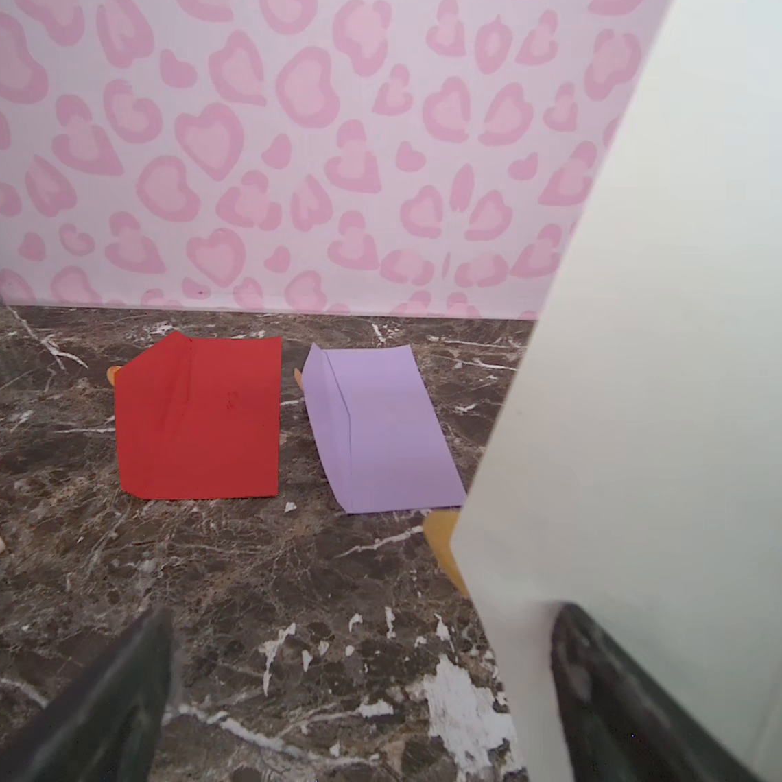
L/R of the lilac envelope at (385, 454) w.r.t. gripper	Right
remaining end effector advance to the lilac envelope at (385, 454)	0.294 m
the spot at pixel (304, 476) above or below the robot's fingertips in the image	Above
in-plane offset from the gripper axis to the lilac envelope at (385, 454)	0.025 m right and 0.178 m down
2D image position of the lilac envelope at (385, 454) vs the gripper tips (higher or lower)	Higher
